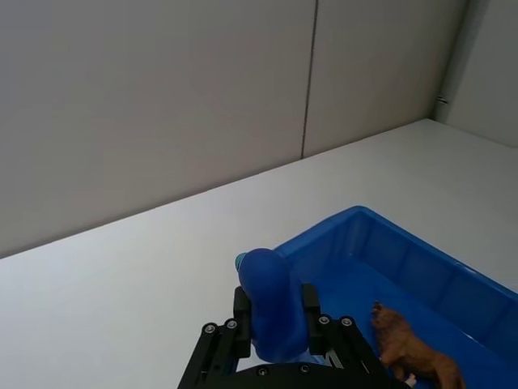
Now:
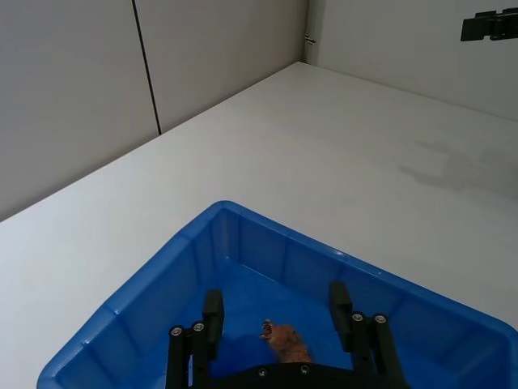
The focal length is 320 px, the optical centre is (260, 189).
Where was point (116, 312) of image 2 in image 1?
[286, 254]
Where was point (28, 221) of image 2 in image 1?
[210, 197]
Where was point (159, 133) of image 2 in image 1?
[301, 157]
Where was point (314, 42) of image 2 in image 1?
[446, 103]
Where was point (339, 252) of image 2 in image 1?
[455, 260]
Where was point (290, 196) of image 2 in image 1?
[408, 224]
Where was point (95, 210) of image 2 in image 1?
[254, 200]
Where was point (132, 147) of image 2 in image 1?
[281, 163]
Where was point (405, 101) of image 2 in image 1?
out of view
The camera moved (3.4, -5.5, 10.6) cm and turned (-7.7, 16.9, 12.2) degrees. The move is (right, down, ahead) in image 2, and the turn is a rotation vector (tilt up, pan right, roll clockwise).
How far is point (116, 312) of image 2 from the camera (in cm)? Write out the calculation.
Same point in image 1: (286, 254)
Lens distortion: small
Corrected for the turn = (286, 254) rotated by (7.7, -16.9, -12.2) degrees = (200, 214)
Parallax in y = 214 - 312 = -98 px
Pixels from centre = 214 - 189 = 25 px
Depth = (focal length × move down - pixels from centre × move ahead) / parallax = (320 × (-5.5) - 25 × 10.6) / (-98) = (-1760 - 265) / (-98) = -2025 / (-98) = 20.7 cm
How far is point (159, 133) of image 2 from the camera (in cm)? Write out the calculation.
Same point in image 1: (301, 157)
Lens distortion: small
Corrected for the turn = (301, 157) rotated by (7.7, -16.9, -12.2) degrees = (194, 114)
Parallax in x = 194 - 159 = 35 px
Pixels from centre = 194 - 260 = -66 px
Depth = (focal length × move right - pixels from centre × move ahead) / parallax = (320 × 3.4 - (-66) × 10.6) / 35 = (1088 - (-699.6)) / 35 = 1787.6 / 35 = 51.1 cm
